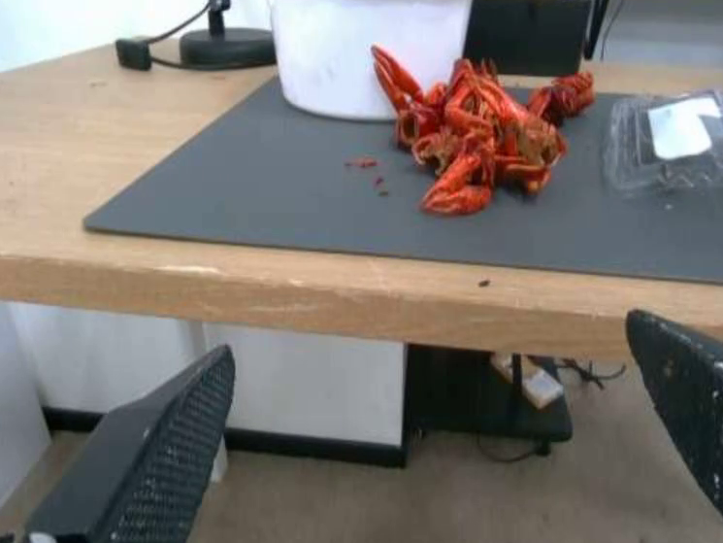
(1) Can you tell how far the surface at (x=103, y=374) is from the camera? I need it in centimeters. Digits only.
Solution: 118
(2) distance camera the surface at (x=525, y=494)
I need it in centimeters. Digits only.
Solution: 109
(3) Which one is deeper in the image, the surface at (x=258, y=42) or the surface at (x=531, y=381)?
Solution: surface at (x=531, y=381)
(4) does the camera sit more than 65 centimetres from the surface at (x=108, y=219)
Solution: No.
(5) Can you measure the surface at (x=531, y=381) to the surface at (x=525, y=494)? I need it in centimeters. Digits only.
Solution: 28
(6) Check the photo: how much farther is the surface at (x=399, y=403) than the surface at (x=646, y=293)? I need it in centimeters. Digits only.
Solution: 87
